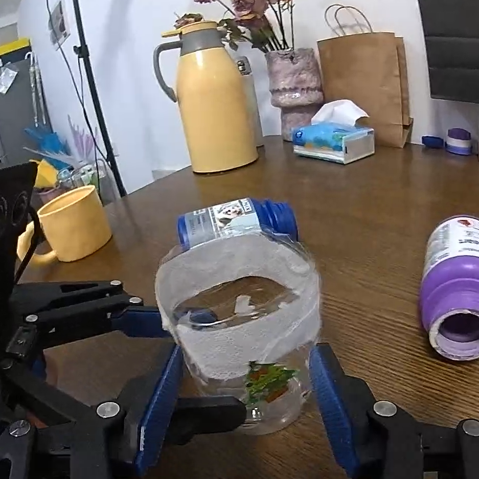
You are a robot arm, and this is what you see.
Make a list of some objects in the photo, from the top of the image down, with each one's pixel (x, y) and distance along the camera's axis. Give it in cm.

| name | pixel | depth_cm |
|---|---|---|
| brown paper bag | [364, 69] | 55.6 |
| flower vase | [294, 75] | 62.6 |
| yellow thermos jug | [210, 96] | 51.7 |
| tissue box | [335, 142] | 50.8 |
| yellow mug | [75, 224] | 36.6 |
| blue bottle | [198, 227] | 25.2 |

